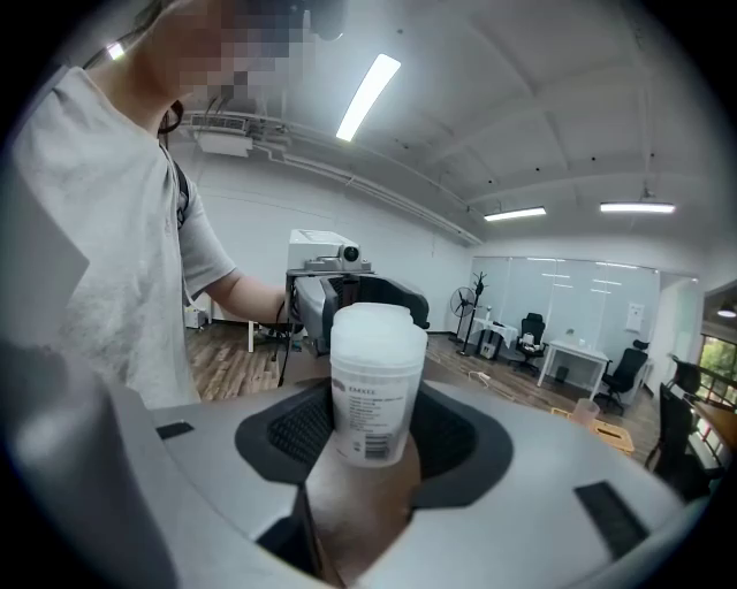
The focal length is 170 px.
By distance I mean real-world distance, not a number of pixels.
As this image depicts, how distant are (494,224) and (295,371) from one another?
5.217 m

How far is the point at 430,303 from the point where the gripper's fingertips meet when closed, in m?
4.249

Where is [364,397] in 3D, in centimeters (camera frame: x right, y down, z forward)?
(-0.4, 4.8, 7.3)

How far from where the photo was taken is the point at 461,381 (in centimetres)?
61.8

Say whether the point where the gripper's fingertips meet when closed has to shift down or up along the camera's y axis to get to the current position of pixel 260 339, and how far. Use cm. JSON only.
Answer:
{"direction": "down", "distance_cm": 59.8}

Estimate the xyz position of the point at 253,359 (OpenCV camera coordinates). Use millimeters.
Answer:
(-1372, 749, 1693)

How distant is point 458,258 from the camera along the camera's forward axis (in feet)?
14.351

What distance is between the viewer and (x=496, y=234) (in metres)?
3.793

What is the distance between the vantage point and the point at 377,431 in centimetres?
7.5

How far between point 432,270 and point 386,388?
4246mm

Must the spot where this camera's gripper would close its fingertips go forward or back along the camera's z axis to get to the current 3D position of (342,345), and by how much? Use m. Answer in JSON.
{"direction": "back", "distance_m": 0.032}

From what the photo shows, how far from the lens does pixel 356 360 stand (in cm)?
7.2

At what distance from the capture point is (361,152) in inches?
104.87

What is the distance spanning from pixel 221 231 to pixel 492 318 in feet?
18.582

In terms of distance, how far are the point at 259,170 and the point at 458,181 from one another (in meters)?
3.913

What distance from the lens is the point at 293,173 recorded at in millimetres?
2471

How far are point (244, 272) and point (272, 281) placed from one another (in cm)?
47.4

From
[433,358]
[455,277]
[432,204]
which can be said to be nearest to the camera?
[433,358]

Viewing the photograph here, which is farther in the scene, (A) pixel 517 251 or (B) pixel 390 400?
(A) pixel 517 251

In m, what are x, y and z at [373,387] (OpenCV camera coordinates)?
(0.000, 0.042, 0.072)

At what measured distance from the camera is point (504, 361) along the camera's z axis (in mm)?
2893

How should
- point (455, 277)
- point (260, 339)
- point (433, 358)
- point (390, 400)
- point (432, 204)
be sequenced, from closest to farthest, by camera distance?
point (390, 400) < point (260, 339) < point (433, 358) < point (432, 204) < point (455, 277)

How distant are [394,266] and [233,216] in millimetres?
3079

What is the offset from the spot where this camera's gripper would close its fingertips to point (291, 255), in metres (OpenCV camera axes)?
(-0.078, -0.093, 0.061)

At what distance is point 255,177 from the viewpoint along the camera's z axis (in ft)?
7.278

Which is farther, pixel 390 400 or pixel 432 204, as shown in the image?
pixel 432 204

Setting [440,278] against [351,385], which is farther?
[440,278]
